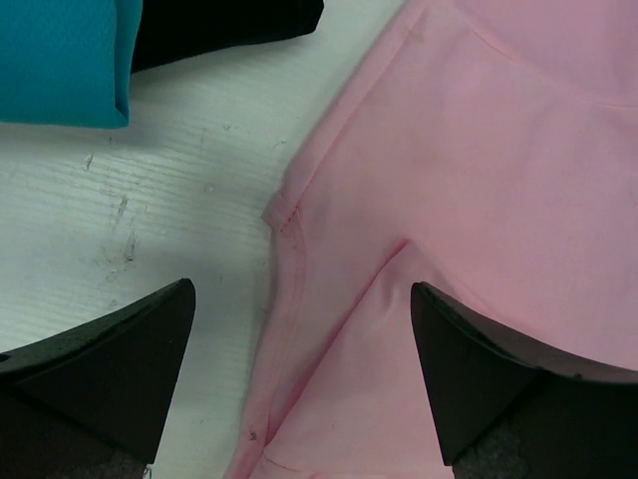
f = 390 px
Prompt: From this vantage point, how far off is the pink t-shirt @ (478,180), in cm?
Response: 21.2 cm

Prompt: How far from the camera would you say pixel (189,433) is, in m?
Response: 0.190 m

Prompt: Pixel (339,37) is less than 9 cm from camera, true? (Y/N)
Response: N

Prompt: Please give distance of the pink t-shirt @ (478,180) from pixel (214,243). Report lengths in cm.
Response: 14.3 cm

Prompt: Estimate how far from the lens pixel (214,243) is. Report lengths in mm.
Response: 183 mm

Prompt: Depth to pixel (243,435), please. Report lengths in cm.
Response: 19.5 cm

